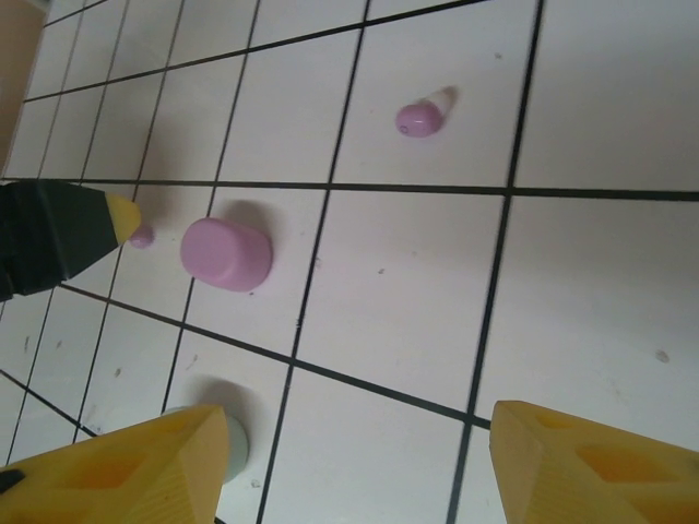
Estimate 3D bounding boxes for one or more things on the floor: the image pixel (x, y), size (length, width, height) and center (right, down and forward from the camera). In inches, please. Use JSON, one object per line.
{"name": "pink plastic cup", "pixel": [216, 252], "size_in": [1.8, 1.5, 1.2], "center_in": [-2.8, -0.2, 10.1]}

